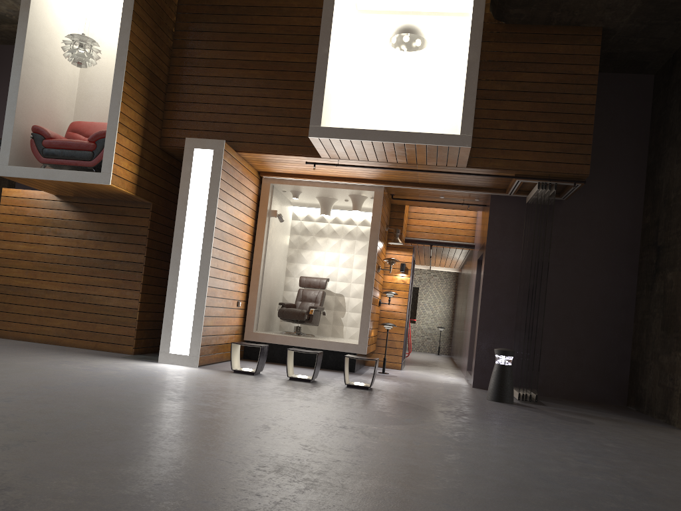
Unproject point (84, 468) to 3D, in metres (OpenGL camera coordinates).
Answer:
(-1.30, -0.93, -2.98)

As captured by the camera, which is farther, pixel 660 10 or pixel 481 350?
pixel 481 350

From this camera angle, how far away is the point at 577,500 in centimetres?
338

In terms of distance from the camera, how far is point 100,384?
18.3ft

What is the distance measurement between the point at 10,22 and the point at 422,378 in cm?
897

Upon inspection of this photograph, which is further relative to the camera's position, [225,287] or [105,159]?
[225,287]

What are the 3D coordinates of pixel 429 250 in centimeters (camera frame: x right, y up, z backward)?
(198, 76, -1302)

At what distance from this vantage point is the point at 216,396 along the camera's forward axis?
5.66m

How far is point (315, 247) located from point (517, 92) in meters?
4.73

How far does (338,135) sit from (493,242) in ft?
10.9

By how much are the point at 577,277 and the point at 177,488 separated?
7670 millimetres

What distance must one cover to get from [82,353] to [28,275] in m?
1.78

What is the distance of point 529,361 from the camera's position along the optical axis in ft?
25.9

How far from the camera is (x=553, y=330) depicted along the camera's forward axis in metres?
9.01

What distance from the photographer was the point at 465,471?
3767mm

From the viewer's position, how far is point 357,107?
906 cm

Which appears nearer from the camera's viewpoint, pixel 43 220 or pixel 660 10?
pixel 660 10

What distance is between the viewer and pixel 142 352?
8769mm

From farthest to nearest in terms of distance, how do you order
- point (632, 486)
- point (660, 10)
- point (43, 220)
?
point (43, 220), point (660, 10), point (632, 486)

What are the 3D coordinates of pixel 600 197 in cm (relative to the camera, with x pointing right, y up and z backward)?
(398, 134, -904)

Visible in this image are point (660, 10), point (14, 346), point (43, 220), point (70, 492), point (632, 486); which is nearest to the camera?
point (70, 492)

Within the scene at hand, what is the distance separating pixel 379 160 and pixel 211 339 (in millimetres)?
3408

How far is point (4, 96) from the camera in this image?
10.6 metres
